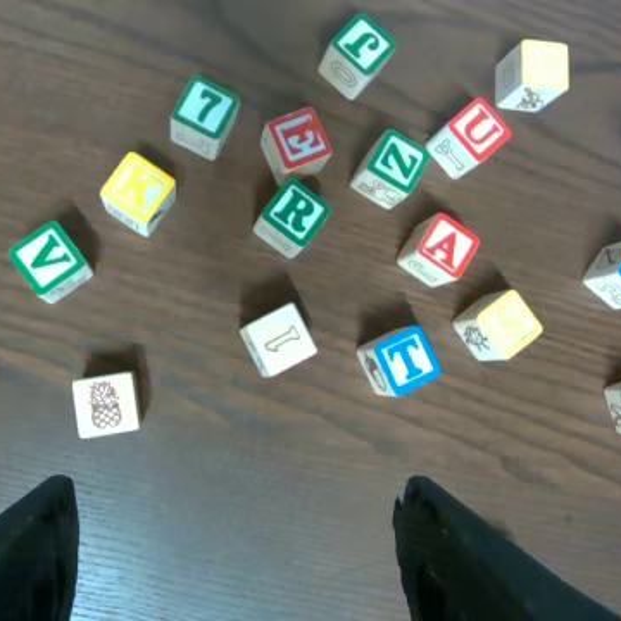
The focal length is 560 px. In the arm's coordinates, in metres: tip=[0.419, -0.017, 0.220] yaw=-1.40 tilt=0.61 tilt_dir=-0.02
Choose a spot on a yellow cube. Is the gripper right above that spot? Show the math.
Yellow cube: pixel (138, 190)
Going straight down, the gripper lands at: (178, 427)
Offset right in the picture ≈ -0.025 m
Offset up in the picture ≈ 0.126 m
Picture right, in the arm's axes = (cos(yaw), sin(yaw)) = (cos(-1.40), sin(-1.40)) = (0.170, -0.985)
Picture up, in the arm's axes = (-sin(yaw), cos(yaw)) = (0.985, 0.170)
Move = offset right × picture right + offset up × picture up = -0.025 × (0.170, -0.985) + 0.126 × (0.985, 0.170) = (0.120, 0.046) m
Target = tip + move = (0.419, -0.017) + (0.120, 0.046) = (0.539, 0.029) m
Length of the move = √(0.120² + 0.046²) = 0.129 m
Lined up (within 0.02 m)? 0.129 ≥ 0.02, so no
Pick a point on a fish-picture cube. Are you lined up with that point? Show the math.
Fish-picture cube: pixel (50, 264)
Going straight down, the gripper lands at: (178, 427)
Offset right in the picture ≈ -0.069 m
Offset up in the picture ≈ 0.084 m
Picture right, in the arm's axes = (cos(yaw), sin(yaw)) = (cos(-1.40), sin(-1.40)) = (0.170, -0.985)
Picture up, in the arm's axes = (-sin(yaw), cos(yaw)) = (0.985, 0.170)
Move = offset right × picture right + offset up × picture up = -0.069 × (0.170, -0.985) + 0.084 × (0.985, 0.170) = (0.071, 0.082) m
Target = tip + move = (0.419, -0.017) + (0.071, 0.082) = (0.490, 0.065) m
Length of the move = √(0.071² + 0.082²) = 0.108 m
Lined up (within 0.02 m)? 0.108 ≥ 0.02, so no
